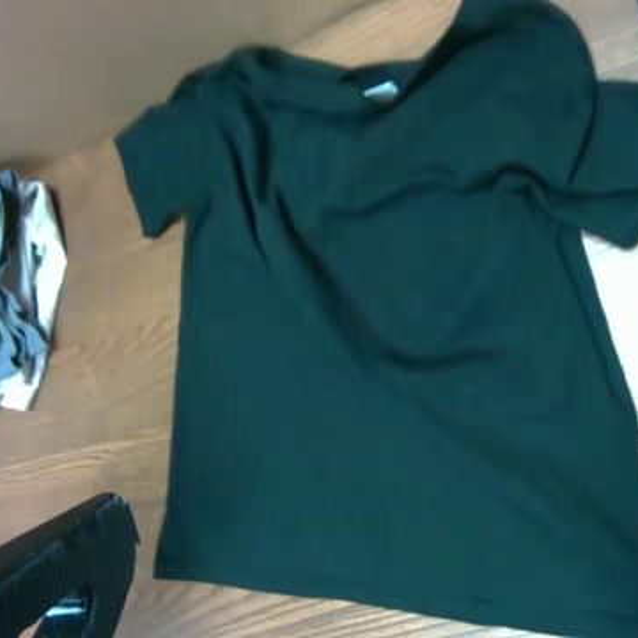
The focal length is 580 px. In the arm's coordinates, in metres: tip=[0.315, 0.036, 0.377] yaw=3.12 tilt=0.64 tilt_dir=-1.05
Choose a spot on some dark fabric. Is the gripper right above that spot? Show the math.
Dark fabric: pixel (410, 468)
Where the gripper would land: (580, 411)
Gap right in the image ≈ -0.146 m
Gap up in the image ≈ -0.054 m
Image right, in the arm's axes = (cos(yaw), sin(yaw)) = (cos(3.12), sin(3.12)) = (-1.000, 0.022)
Image up, in the arm's axes = (-sin(yaw), cos(yaw)) = (-0.022, -1.000)
Move = gap right × image right + gap up × image up = -0.146 × (-1.000, 0.022) + (-0.054) × (-0.022, -1.000) = (0.147, 0.051) m
New position = tip + move = (0.315, 0.036) + (0.147, 0.051) = (0.462, 0.087) m
Length of the move = √(0.147² + 0.051²) = 0.156 m
Lined up (within 0.02 m)? 0.156 ≥ 0.02, so no
